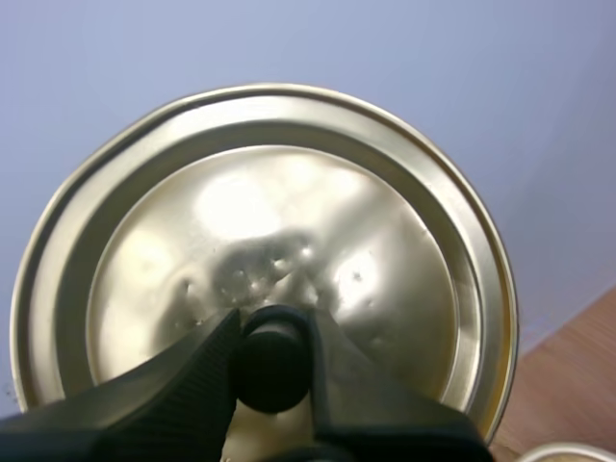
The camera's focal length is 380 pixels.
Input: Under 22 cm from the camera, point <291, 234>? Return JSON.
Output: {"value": true}
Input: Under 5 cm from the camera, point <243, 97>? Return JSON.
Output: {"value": false}
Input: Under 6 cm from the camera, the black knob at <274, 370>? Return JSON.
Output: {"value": false}
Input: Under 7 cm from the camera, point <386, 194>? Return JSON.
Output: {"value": false}
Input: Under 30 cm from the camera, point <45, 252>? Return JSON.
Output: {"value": true}
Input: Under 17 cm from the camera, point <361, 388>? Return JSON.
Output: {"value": true}
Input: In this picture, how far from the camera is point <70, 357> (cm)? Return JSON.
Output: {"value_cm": 13.8}
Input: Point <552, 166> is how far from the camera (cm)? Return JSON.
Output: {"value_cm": 38.5}
